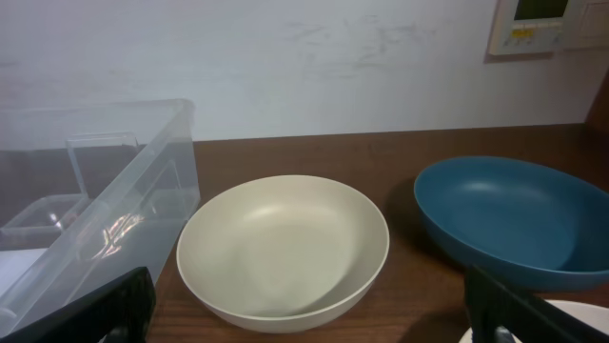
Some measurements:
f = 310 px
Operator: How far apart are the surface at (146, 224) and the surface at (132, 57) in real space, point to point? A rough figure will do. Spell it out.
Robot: Four hundred seven millimetres
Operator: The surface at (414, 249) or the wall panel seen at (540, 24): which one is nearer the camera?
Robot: The surface at (414, 249)
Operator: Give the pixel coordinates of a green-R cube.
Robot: Green-R cube not visible
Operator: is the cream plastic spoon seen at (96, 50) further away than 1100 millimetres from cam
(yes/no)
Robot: Not in frame
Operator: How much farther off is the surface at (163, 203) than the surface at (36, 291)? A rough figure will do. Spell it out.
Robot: One hundred sixty millimetres
